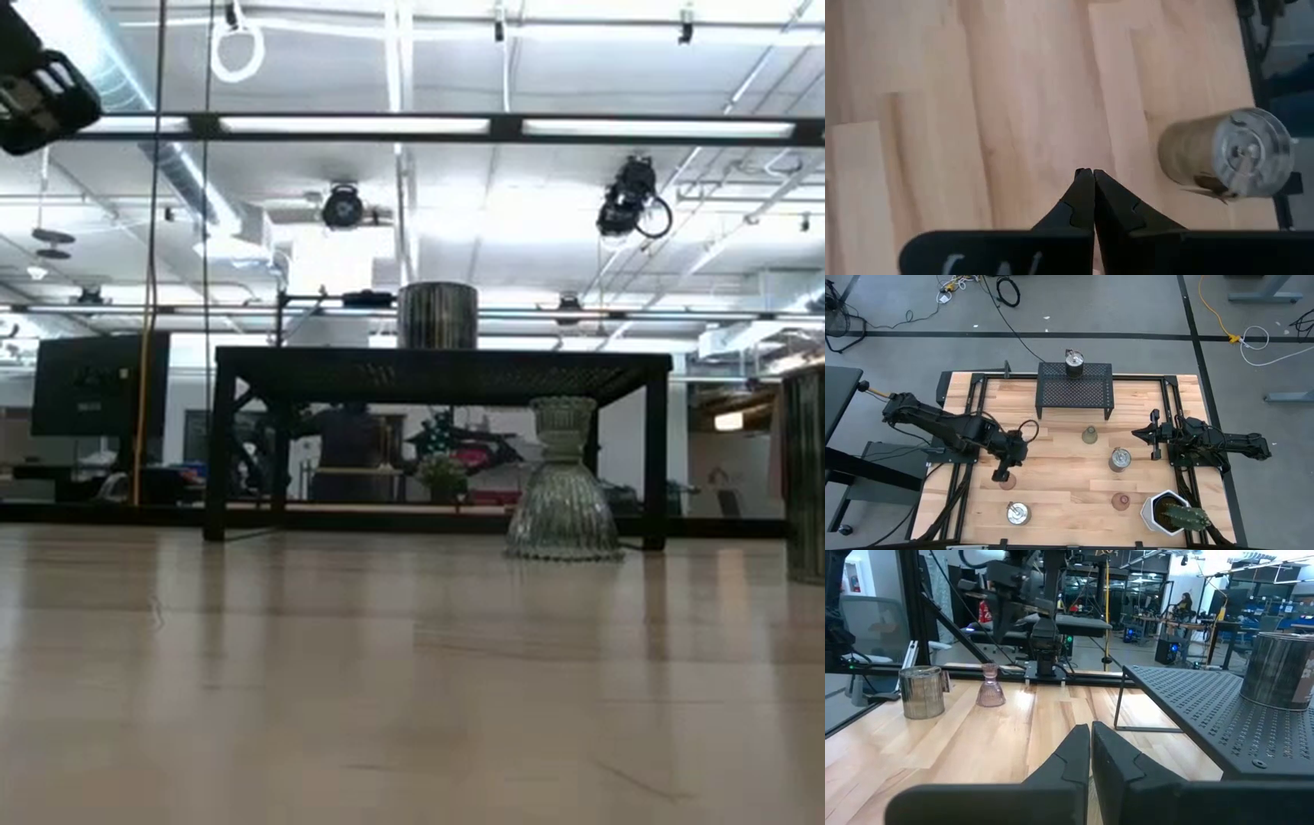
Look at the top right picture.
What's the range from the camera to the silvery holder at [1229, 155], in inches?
In this image, the depth of the silvery holder at [1229, 155] is roughly 8.2 in.
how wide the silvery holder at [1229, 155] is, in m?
A grasp on the silvery holder at [1229, 155] requires a jaw opening of about 0.072 m.
